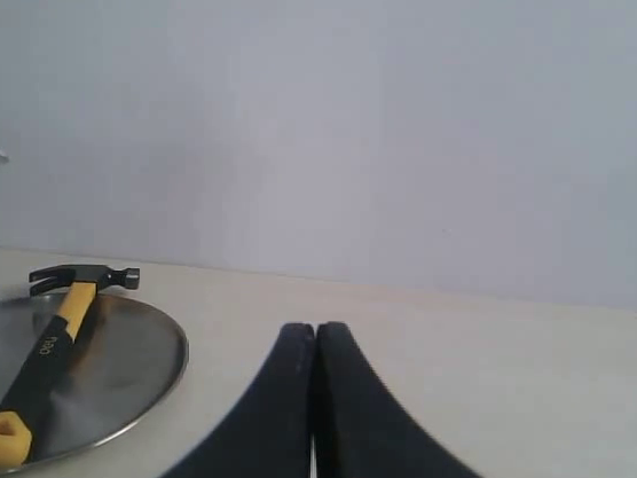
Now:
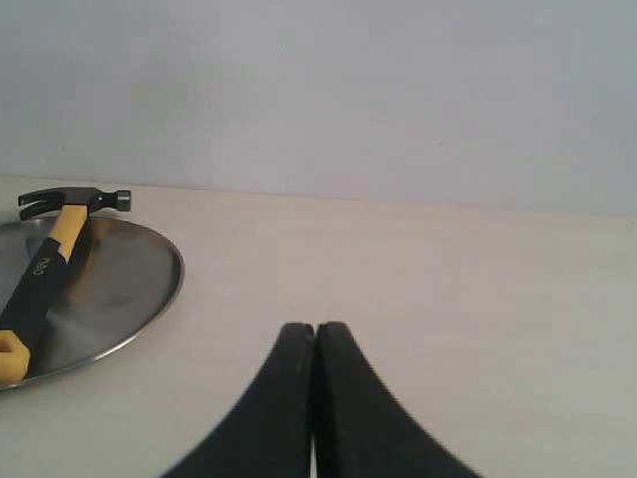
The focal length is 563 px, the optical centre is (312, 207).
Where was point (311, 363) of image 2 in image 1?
on the gripper
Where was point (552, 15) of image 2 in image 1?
[549, 113]
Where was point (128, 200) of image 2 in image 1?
[137, 278]
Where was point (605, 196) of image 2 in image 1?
[608, 286]
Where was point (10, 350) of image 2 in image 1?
[13, 432]
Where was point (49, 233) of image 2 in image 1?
[58, 310]
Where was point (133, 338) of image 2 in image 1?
[135, 423]
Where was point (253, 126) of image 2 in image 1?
[262, 208]
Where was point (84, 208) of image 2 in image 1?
[93, 285]
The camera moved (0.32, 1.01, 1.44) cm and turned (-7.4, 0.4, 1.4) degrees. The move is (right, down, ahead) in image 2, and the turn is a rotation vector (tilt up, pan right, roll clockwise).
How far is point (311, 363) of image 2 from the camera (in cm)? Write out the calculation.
In image 1: it moves with the camera, so can't triangulate
Depth ≈ 9.7 cm
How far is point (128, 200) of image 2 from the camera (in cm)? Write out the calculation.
In image 1: (137, 278)
Lens distortion: small
With the camera's turn undone = (137, 278) rotated by (7.4, -0.4, -1.4) degrees = (135, 209)
Shift in y = 209 - 200 = 9 px, too small to triangulate
Depth ≈ 63.7 cm
